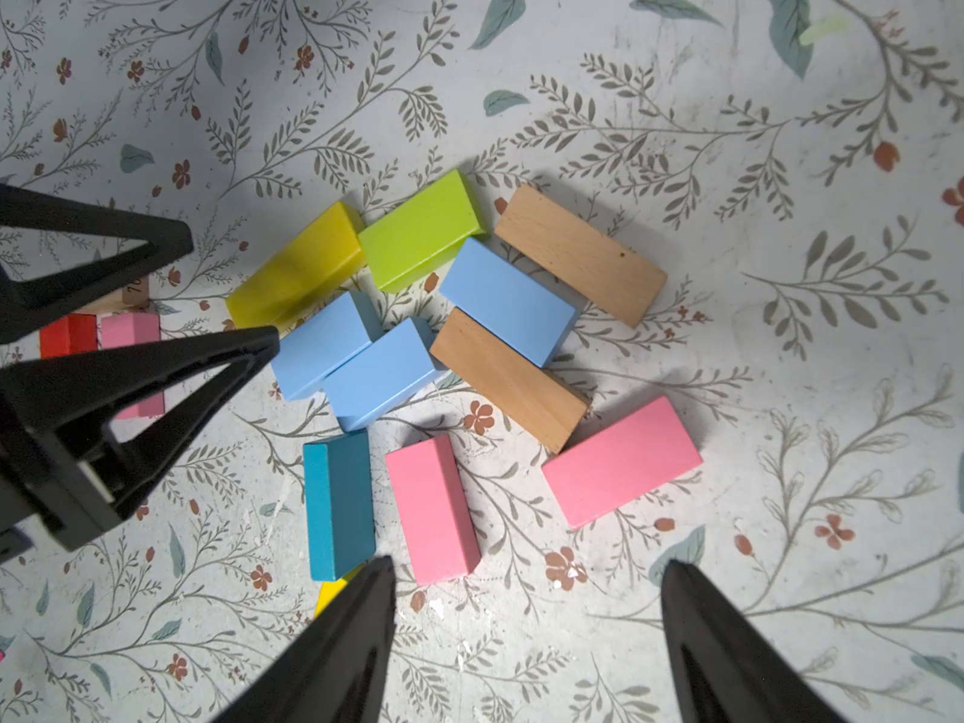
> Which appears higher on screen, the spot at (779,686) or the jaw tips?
the jaw tips
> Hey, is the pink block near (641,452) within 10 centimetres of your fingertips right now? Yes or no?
yes
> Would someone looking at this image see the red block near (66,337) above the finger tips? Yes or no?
yes
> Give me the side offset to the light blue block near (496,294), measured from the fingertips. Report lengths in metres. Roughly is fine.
0.02 metres left
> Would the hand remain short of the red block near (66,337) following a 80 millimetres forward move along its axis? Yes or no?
yes
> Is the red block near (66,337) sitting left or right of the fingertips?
left
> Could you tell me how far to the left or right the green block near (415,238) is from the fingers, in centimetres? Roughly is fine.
6 centimetres left
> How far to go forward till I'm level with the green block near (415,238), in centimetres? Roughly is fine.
14 centimetres
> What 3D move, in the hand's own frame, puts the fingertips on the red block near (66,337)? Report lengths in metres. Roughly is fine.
0.31 metres left, 0.02 metres down, 0.17 metres forward
